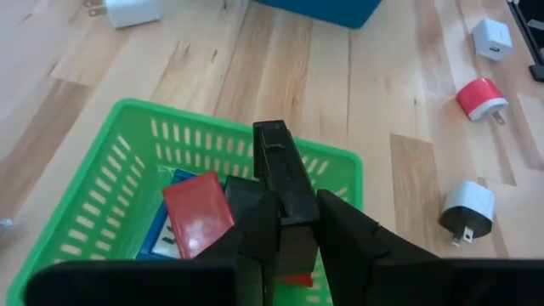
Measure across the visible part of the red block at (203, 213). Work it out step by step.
Real size ≈ 3.6 cm
Edge pixels: (172, 224), (229, 205)
Size in the image = √((229 − 172)² + (224 − 205)²) = 60 px
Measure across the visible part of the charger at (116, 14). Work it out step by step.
Real size ≈ 7.1 cm
Edge pixels: (88, 14), (161, 14)
Size in the image = 161 − 88 = 73 px
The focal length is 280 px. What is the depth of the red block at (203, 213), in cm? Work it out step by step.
Depth = focal length × real size / size in the image = 280 × 3.6 / 60 = 16.8 cm
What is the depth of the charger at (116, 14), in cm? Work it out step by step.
Depth = focal length × real size / size in the image = 280 × 7.1 / 73 = 27.2 cm
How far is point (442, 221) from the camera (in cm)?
23.3
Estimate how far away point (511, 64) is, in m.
0.382
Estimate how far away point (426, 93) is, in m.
0.314
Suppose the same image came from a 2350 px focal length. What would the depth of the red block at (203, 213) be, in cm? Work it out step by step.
Depth = focal length × real size / size in the image = 2350 × 3.6 / 60 = 141.0 cm
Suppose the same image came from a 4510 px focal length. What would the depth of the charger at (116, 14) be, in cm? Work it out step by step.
Depth = focal length × real size / size in the image = 4510 × 7.1 / 73 = 438.6 cm
